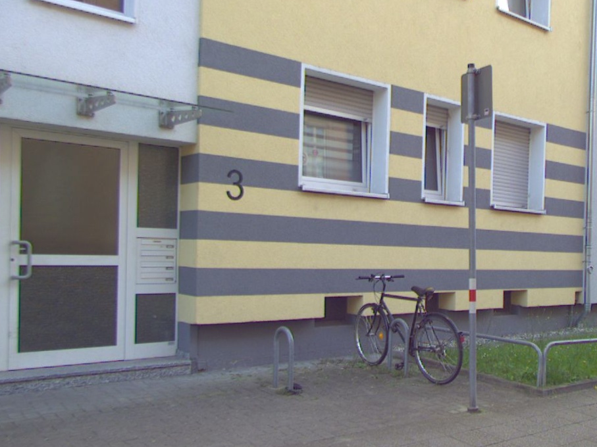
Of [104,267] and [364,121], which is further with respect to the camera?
[364,121]

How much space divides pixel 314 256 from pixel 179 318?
5.26 ft

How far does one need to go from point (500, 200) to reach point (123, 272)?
5.57 metres

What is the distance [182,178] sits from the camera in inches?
279

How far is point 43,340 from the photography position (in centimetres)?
646

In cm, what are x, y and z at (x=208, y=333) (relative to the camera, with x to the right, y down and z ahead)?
(-91, 110, 696)

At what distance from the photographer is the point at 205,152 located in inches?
268

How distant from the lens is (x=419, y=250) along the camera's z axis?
8.38 m

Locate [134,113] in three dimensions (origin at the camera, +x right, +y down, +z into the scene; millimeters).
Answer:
(-1505, -991, 6534)

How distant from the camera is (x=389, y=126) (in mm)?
8077

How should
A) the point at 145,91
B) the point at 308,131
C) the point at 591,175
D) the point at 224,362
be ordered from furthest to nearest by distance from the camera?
the point at 591,175 > the point at 308,131 > the point at 224,362 > the point at 145,91

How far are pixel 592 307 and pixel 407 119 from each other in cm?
514

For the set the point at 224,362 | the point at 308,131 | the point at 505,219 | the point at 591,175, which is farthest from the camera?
the point at 591,175

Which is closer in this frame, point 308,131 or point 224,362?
point 224,362

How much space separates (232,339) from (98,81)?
276 centimetres

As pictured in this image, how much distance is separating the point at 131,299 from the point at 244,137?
195 cm

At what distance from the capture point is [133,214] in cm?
687

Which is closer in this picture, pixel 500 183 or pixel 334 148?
pixel 334 148

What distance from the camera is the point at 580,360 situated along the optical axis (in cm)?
696

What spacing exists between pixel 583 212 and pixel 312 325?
17.6ft

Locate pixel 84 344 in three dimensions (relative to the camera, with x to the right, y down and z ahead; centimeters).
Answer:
(-202, 112, 665)

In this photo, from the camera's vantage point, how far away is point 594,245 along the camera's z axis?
1046 centimetres

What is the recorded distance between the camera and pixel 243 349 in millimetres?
7171
